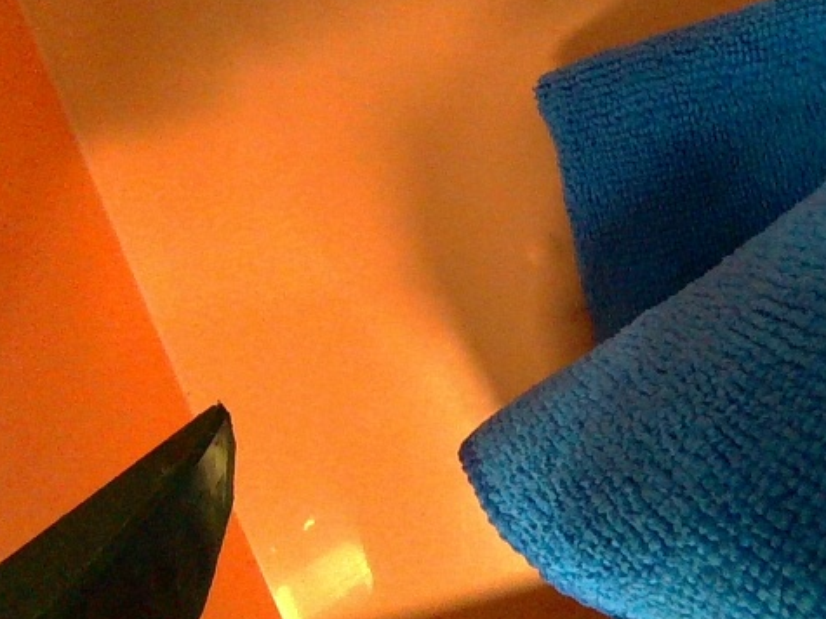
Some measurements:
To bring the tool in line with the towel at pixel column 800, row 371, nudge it right.
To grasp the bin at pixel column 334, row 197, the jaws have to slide left.
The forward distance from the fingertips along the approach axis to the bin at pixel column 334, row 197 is 4in.
